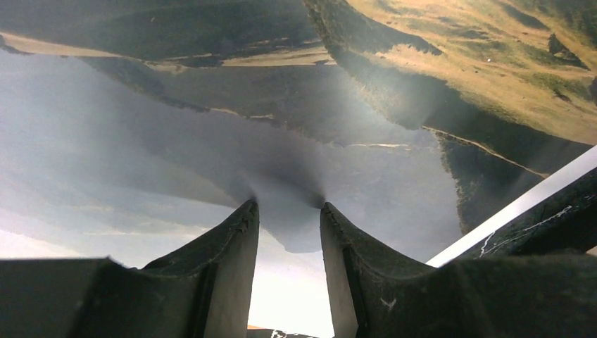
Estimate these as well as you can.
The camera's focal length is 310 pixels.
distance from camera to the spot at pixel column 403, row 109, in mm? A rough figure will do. 118mm
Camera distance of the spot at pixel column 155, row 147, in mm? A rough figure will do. 121mm
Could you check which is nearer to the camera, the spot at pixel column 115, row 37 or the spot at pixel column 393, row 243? The spot at pixel column 115, row 37
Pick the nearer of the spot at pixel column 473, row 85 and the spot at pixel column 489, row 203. The spot at pixel column 473, row 85
